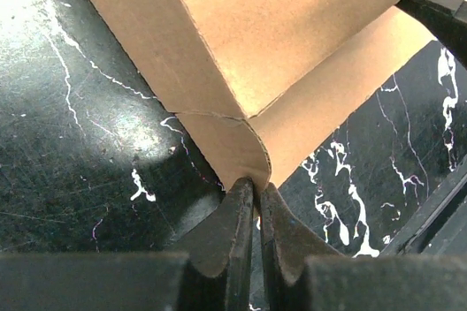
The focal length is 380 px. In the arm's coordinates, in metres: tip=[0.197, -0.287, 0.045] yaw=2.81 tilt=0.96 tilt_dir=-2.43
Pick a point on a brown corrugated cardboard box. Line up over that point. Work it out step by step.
Brown corrugated cardboard box: pixel (239, 7)
Going straight down, the gripper lands at: (217, 177)
Error right in the picture ≈ -0.029 m (measured in the arm's xy plane; from this camera angle, the point appears right of the landing spot)
Error up in the picture ≈ 0.058 m
Picture right, in the arm's axes = (cos(yaw), sin(yaw)) = (cos(2.81), sin(2.81)) = (-0.946, 0.326)
Picture up, in the arm's axes = (-sin(yaw), cos(yaw)) = (-0.326, -0.946)
Move = error right × picture right + error up × picture up = -0.029 × (-0.946, 0.326) + 0.058 × (-0.326, -0.946) = (0.009, -0.064) m
New position = tip + move = (0.197, -0.287) + (0.009, -0.064) = (0.206, -0.351) m
Length of the move = √(0.009² + (-0.064)²) = 0.065 m
Lined up to begin with (within 0.02 m)? 0.065 ≥ 0.02, so no
